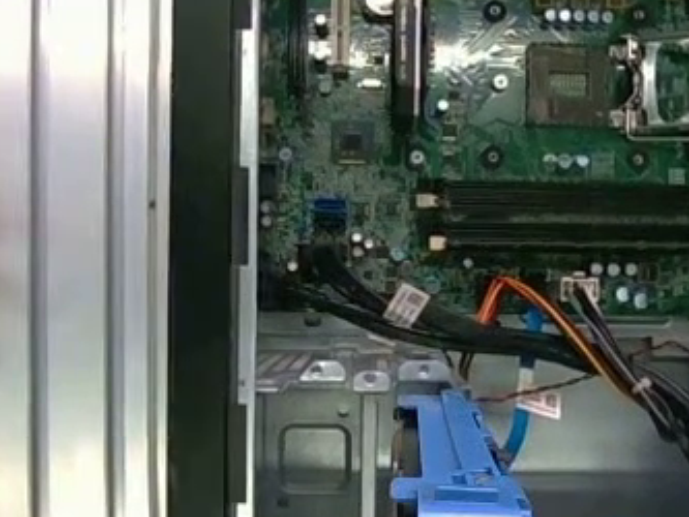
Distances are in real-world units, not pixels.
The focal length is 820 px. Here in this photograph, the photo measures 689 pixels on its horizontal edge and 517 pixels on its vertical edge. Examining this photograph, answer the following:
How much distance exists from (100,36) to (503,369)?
0.271 meters

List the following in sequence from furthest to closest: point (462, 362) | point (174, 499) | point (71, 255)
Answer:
point (71, 255)
point (462, 362)
point (174, 499)

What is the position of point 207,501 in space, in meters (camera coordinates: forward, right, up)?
(0.259, -0.043, -0.076)

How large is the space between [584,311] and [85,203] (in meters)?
0.261

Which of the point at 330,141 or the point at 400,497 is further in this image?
the point at 330,141

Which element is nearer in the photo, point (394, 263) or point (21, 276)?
point (394, 263)

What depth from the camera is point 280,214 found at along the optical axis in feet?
1.367

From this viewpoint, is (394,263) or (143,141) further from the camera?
(143,141)

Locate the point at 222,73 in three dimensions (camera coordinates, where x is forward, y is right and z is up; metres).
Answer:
(0.263, -0.038, 0.058)

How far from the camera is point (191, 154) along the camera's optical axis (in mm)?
262

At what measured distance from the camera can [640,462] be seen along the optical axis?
1.400ft

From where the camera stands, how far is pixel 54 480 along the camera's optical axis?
17.24 inches

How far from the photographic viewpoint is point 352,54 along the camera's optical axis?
41.7 cm

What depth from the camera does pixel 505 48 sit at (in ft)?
1.370

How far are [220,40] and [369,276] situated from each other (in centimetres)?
17.7

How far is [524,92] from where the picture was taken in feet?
1.368

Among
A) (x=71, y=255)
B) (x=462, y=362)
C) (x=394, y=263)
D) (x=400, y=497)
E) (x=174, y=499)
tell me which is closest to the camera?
(x=400, y=497)

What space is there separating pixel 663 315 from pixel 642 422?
6.1cm

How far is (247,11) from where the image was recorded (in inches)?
10.58

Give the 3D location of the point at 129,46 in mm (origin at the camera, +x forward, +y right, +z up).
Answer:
(443, -112, 111)

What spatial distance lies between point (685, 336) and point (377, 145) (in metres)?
0.189

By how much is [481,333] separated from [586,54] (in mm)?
165

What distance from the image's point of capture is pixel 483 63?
16.44 inches
